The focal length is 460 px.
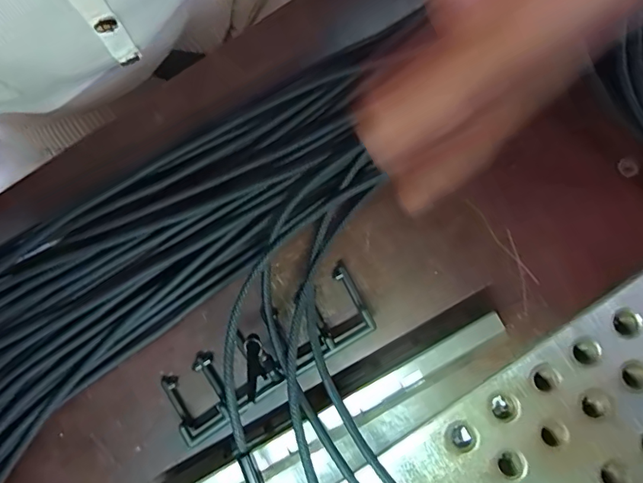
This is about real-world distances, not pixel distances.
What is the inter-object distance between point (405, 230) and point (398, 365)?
0.228ft

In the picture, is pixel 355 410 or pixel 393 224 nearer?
pixel 355 410

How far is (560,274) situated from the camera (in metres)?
0.24

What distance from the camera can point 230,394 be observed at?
20.5 centimetres

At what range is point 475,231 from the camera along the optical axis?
242mm

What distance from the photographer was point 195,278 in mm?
244

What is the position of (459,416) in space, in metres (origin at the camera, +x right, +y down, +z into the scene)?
(0.068, 0.086, 0.230)

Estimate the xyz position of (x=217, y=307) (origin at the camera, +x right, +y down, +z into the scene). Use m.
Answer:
(-0.055, 0.035, 0.244)

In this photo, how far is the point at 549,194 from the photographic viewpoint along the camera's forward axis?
0.792 feet

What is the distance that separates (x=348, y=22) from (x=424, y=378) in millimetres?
204

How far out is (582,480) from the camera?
222 millimetres

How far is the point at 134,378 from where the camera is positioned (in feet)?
0.79

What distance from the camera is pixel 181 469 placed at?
9.02 inches

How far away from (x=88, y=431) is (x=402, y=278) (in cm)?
18.0

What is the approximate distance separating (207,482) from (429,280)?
14.4cm

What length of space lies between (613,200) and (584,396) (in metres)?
0.10

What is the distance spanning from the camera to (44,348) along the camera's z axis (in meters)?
0.24

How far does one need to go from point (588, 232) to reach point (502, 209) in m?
0.04

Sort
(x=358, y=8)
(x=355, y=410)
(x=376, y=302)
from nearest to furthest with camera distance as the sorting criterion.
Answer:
(x=355, y=410) < (x=376, y=302) < (x=358, y=8)

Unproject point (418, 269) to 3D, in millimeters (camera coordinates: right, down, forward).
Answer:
(50, 14, 241)

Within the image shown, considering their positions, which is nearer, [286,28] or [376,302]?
[376,302]

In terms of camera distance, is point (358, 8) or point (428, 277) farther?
point (358, 8)

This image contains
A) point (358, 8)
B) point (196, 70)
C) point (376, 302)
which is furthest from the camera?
point (196, 70)
